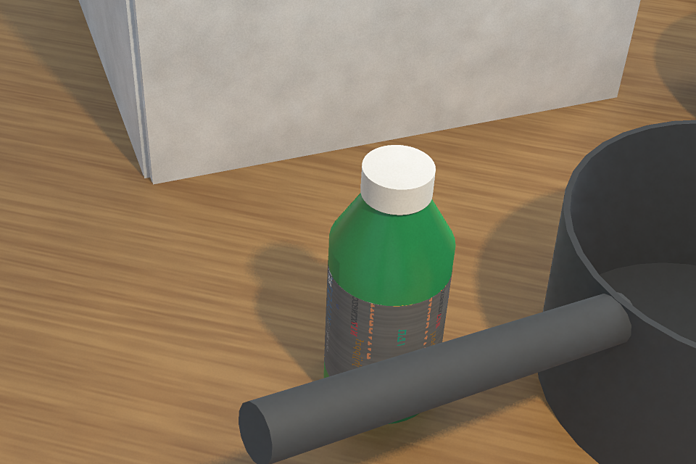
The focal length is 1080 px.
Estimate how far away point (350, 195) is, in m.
0.630
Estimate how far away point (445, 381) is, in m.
0.380
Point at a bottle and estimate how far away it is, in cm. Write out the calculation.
Location: (388, 264)
Endpoints: (327, 260), (452, 265)
Span in pixels = sqrt((452 - 327)^2 + (265 - 260)^2) = 125 px
True span: about 5.3 cm
Depth = focal length * true span / span in pixels = 1080 * 5.3 / 125 = 45.8 cm
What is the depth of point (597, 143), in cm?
68.0
